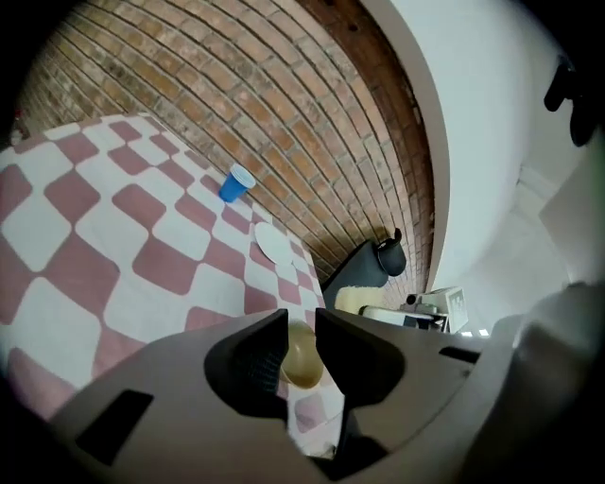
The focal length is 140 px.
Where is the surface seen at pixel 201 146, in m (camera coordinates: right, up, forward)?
(-0.311, 0.292, 0.344)

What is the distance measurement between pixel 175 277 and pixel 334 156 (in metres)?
0.532

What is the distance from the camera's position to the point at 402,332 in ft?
0.171

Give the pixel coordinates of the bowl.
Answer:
[302, 363]

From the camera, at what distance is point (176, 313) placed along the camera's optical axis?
13.5 cm

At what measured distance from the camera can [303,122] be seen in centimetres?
36.3

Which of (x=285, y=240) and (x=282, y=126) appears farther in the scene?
(x=285, y=240)

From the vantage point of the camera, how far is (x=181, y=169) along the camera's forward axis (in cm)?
26.4

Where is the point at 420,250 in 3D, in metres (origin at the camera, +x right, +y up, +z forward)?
(0.963, -0.081, 0.983)

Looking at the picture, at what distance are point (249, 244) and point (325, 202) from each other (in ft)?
1.162

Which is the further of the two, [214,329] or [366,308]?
[366,308]

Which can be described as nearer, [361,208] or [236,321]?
[236,321]

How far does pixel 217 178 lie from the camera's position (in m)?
0.383

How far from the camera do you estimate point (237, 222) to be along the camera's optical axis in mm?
354

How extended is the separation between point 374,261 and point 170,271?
0.783 m

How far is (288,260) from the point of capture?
1.490 ft

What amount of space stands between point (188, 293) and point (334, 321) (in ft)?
0.643

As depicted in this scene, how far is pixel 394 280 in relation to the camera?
1.220 metres
